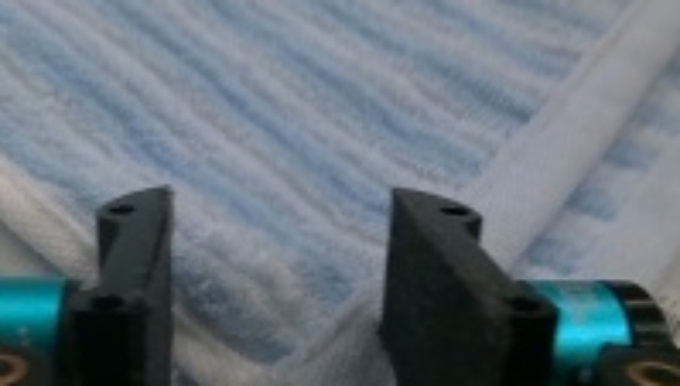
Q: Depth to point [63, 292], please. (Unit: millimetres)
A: 76 mm
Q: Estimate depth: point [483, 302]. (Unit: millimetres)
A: 74 mm
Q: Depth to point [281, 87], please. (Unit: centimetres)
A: 15.1 cm
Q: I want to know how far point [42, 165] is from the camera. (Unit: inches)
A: 4.8 in
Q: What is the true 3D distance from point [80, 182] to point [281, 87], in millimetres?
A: 48 mm
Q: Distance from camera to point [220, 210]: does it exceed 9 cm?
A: Yes
